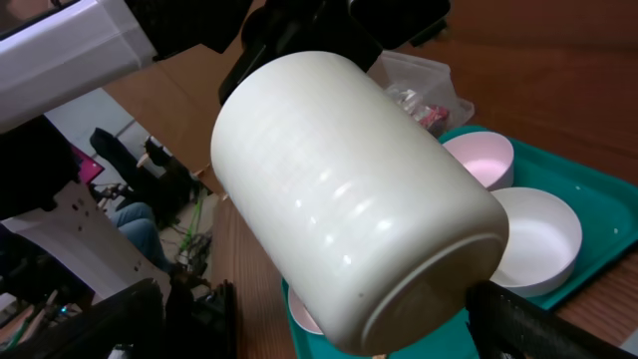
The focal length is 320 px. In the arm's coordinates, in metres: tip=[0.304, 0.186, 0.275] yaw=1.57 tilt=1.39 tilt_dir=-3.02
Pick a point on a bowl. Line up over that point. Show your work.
Bowl: at (534, 269)
Where the gripper would land: (315, 296)
Offset right in the image ~ 0.084 m
Offset up in the image ~ 0.142 m
Image right, in the arm's axes = (cos(yaw), sin(yaw)) = (cos(1.57), sin(1.57)) = (0.001, 1.000)
Image up, in the arm's axes = (-sin(yaw), cos(yaw)) = (-1.000, 0.001)
Move = offset right * image right + offset up * image up = 0.084 * (0.001, 1.000) + 0.142 * (-1.000, 0.001) = (-0.142, 0.084) m
Goal = tip + move = (0.304, 0.186) + (-0.142, 0.084) = (0.162, 0.270) m
Length of the move = sqrt((-0.142)**2 + 0.084**2) = 0.165 m
Lined up already (within 0.02 m)? 0.165 >= 0.02, so no
